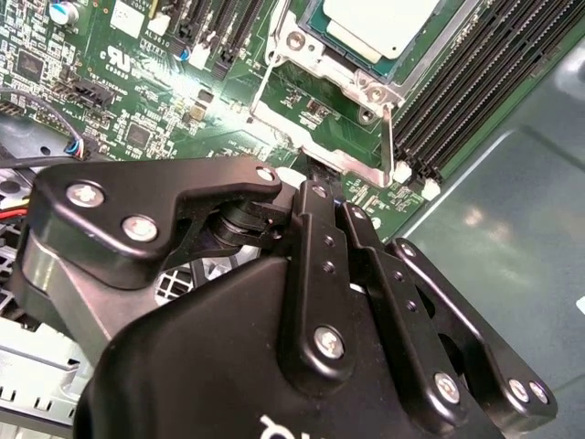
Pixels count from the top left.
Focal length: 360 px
Out of the locking lever at (388,138) and pixel (138,191), which one is the farther away?
=> The locking lever at (388,138)
Out of pixel (271,301) and pixel (521,109), which one is the farther away?
=> Pixel (521,109)
Out of pixel (532,423) and pixel (142,125), which one is the farther away?
=> Pixel (142,125)
distance camera the cpu cover at (353,75)
Use inches.
=> 6.8 inches
Distance of the cpu cover at (353,75) relative to the locking lever at (388,138), in inches?
=> 1.4 inches
